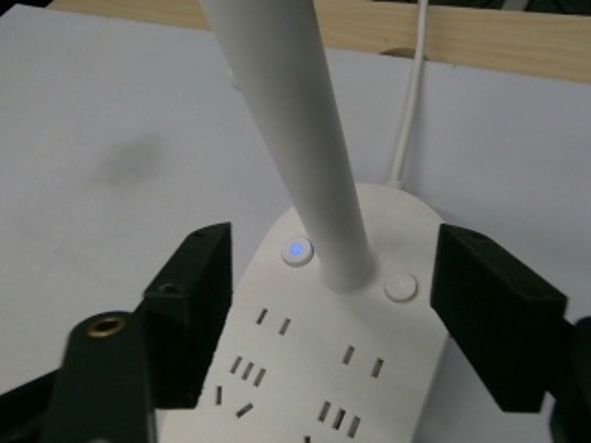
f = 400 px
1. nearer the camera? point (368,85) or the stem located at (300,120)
The stem located at (300,120)
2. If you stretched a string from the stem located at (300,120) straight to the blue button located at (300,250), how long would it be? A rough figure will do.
Approximately 0.10 metres
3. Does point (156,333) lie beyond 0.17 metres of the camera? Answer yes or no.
No
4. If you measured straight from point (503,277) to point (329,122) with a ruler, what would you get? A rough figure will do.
Approximately 0.06 metres
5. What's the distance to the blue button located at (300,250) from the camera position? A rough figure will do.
Approximately 0.20 metres
